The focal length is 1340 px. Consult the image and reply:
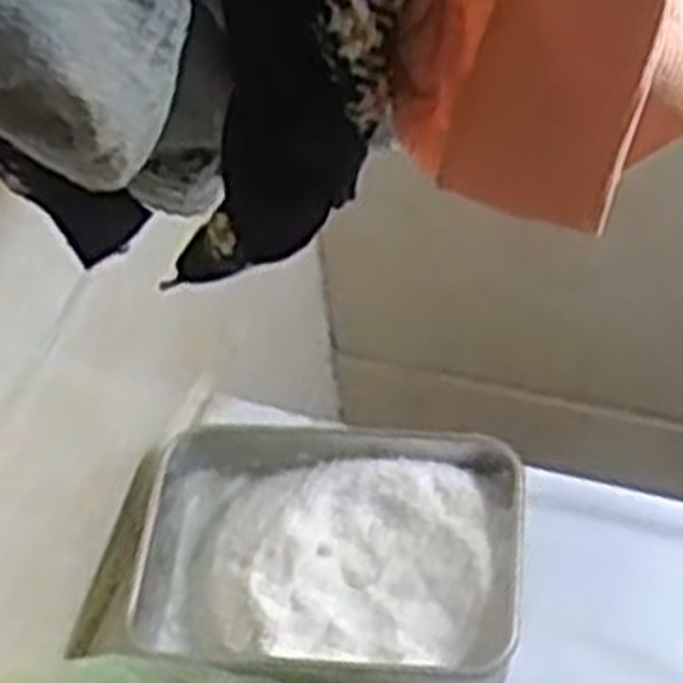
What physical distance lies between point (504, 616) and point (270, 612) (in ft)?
0.297

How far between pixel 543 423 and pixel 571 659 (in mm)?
299

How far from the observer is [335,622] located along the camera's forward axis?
534mm

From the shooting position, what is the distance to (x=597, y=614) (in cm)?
53.9

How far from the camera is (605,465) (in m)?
0.824

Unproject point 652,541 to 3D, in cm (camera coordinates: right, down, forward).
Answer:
(12.7, 8.2, 55.4)

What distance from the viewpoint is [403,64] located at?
0.225 m

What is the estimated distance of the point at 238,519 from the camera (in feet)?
1.848

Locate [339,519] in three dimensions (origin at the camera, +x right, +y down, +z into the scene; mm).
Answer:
(0, 71, 554)

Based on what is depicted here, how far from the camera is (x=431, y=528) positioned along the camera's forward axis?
546 mm

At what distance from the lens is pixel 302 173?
0.235 m

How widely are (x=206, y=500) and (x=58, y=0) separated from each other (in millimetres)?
434

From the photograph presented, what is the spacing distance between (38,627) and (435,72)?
350mm

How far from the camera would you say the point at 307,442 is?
0.564 meters

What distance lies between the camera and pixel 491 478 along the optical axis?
55.5 cm

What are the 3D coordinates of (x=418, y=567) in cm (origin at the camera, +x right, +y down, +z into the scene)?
(3.1, 8.9, 54.1)

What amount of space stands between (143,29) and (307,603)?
38.3 cm
